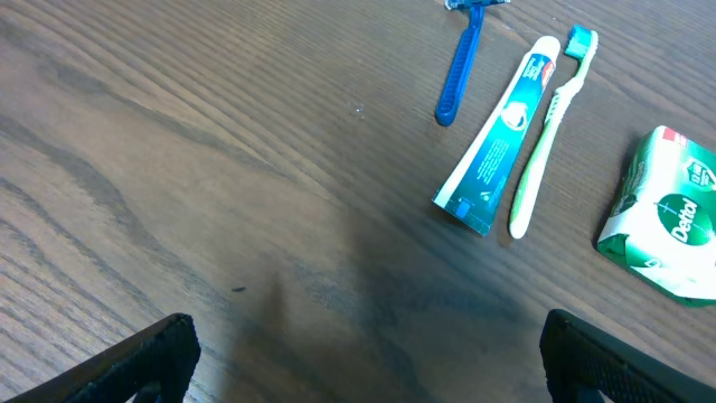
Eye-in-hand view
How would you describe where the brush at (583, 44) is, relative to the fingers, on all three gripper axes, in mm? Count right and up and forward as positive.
157, 61, 206
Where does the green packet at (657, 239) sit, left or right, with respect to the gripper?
right
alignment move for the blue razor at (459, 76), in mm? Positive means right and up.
62, 43
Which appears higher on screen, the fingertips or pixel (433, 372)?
the fingertips
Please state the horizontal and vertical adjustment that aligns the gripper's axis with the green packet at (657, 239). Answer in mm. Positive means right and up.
144, -20
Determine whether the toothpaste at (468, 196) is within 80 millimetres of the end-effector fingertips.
no
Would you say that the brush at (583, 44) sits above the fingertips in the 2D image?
yes
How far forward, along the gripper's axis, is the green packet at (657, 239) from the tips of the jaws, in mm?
78
